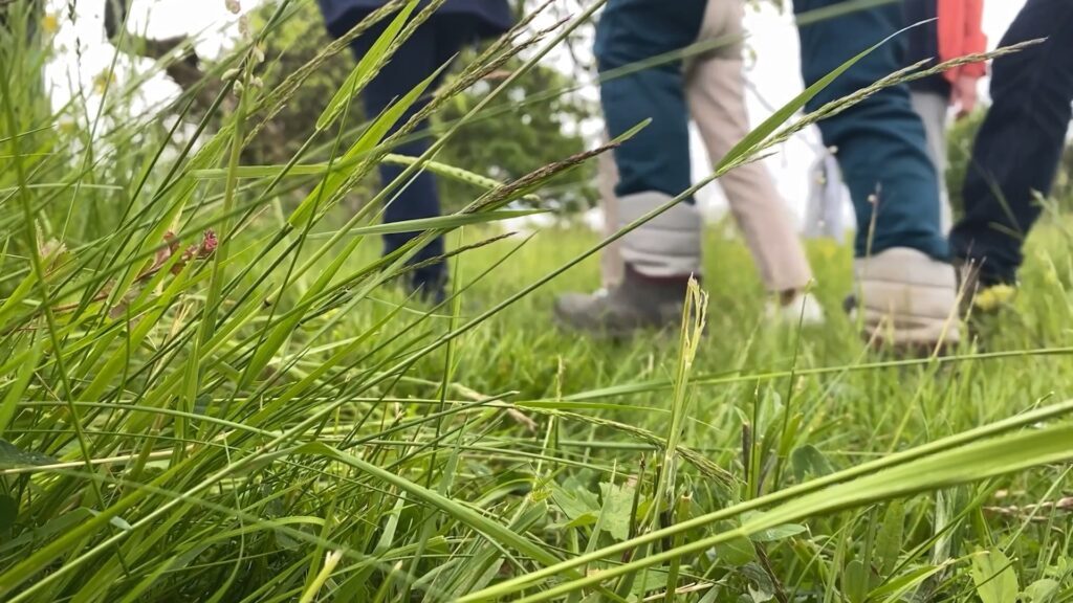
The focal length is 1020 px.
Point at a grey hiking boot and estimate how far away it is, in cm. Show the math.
Location: (643, 271)
Opposite edges: (597, 332), (692, 205)
Size in pixels = sqrt((692 - 597)^2 + (332 - 205)^2) = 159 px
Physical size ≈ 32.8 cm
Depth = focal length * physical size / size in pixels = 1020 * 32.8 / 159 = 210.4 cm
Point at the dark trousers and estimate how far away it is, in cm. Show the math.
Location: (384, 95)
Opposite edges: (413, 285), (419, 27)
Size in pixels = sqrt((419 - 413)^2 + (285 - 27)^2) = 258 px
Physical size ≈ 56.5 cm
Depth = focal length * physical size / size in pixels = 1020 * 56.5 / 258 = 223.4 cm
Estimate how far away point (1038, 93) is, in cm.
200.5
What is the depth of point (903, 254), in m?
1.79
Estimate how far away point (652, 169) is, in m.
2.04
